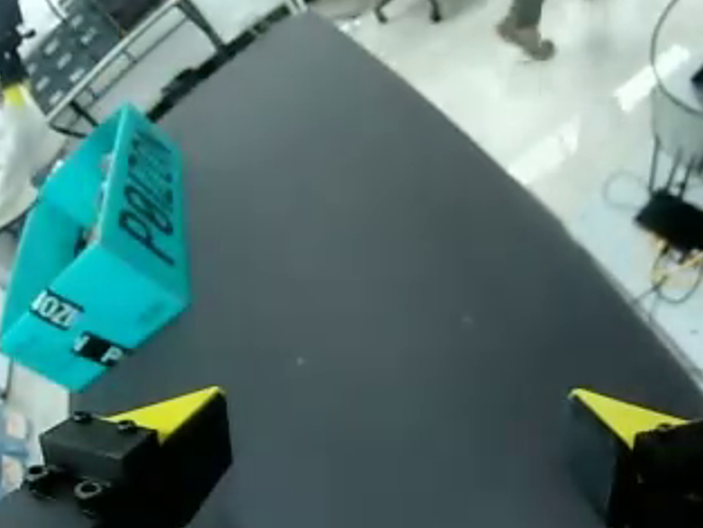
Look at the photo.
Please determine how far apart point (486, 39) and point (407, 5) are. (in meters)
Going straight from point (486, 39) to point (407, 5) covers 0.72 m.
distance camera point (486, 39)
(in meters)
The distance between the lens and point (486, 39) is 1.84 m.
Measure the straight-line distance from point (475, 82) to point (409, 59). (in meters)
Going straight from point (475, 82) to point (409, 59) covers 0.43 m.
